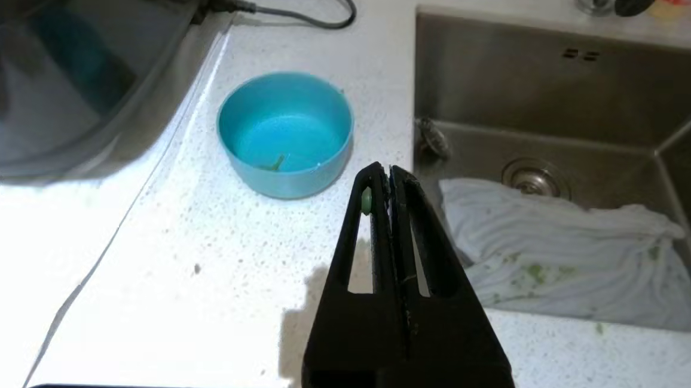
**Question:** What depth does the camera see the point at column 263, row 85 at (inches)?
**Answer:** From the lens, the point at column 263, row 85 is about 13.4 inches away.

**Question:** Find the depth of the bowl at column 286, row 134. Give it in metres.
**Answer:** The bowl at column 286, row 134 sits 0.360 metres from the camera.

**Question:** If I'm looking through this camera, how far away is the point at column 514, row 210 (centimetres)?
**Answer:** The distance from the camera to the point at column 514, row 210 is 56.7 centimetres.

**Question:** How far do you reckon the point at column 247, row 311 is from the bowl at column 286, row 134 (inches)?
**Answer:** The vector from the point at column 247, row 311 to the bowl at column 286, row 134 has a length of 6.4 inches.

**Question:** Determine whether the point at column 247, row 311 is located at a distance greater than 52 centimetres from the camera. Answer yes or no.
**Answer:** no

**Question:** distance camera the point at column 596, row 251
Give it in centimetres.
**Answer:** In camera coordinates, the point at column 596, row 251 has a depth of 56.2 centimetres.

